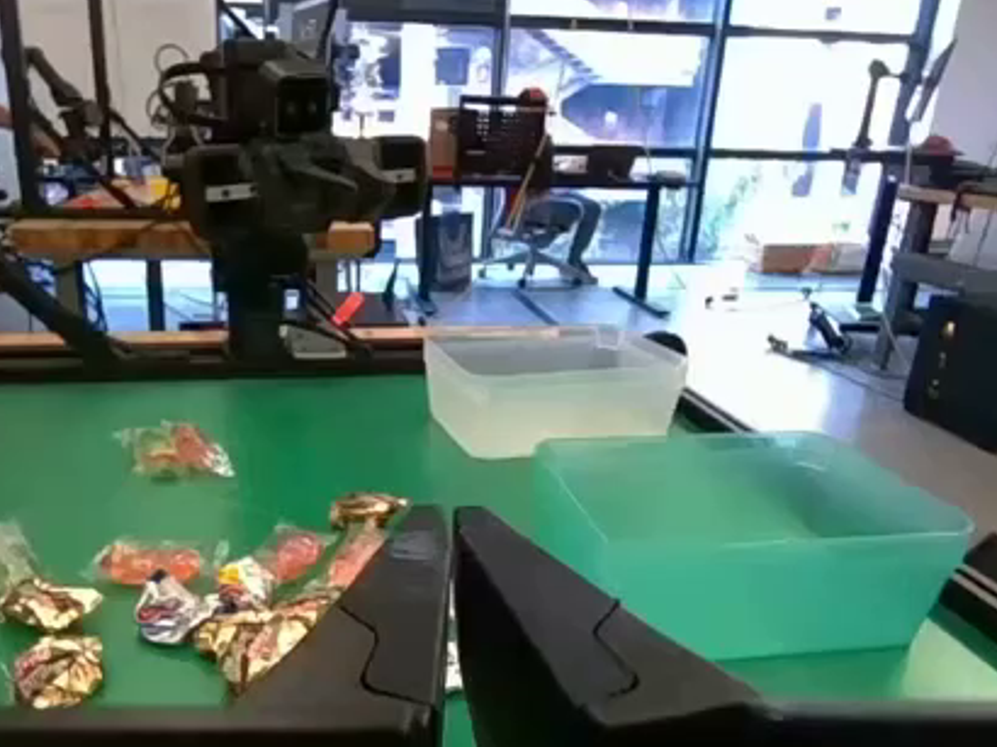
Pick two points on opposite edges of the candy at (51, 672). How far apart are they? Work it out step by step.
Actual size ≈ 3.4 cm
Endpoints: (13, 672), (100, 672)
Size in pixels = 100 - 13 = 87 px
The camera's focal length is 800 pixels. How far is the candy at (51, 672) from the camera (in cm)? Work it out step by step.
Depth = focal length * actual size / size in pixels = 800 * 3.4 / 87 = 31.3 cm
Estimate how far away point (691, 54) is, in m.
4.13
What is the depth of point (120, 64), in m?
2.33
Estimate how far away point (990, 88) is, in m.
3.47
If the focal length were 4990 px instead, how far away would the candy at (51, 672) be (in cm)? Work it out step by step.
Depth = focal length * actual size / size in pixels = 4990 * 3.4 / 87 = 195.0 cm
